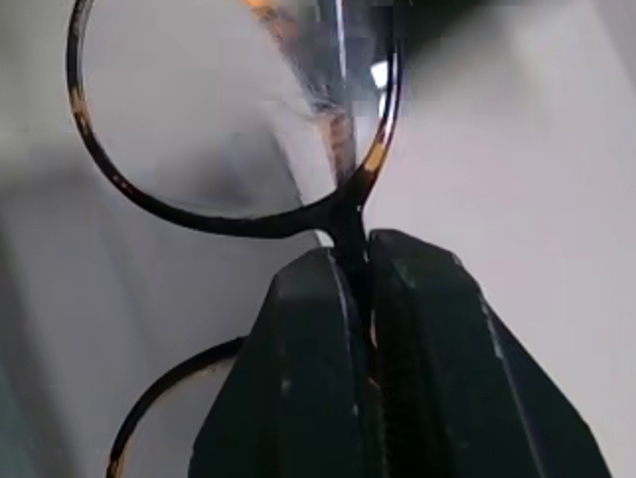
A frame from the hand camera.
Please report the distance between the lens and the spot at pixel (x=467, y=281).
The image puts the spot at pixel (x=467, y=281) at a depth of 7.9 cm.

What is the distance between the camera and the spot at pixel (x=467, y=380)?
Measured from the camera, the spot at pixel (x=467, y=380) is 6.7 cm away.

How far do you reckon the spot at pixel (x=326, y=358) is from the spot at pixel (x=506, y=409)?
Going straight from the spot at pixel (x=326, y=358) to the spot at pixel (x=506, y=409) covers 1.6 cm.

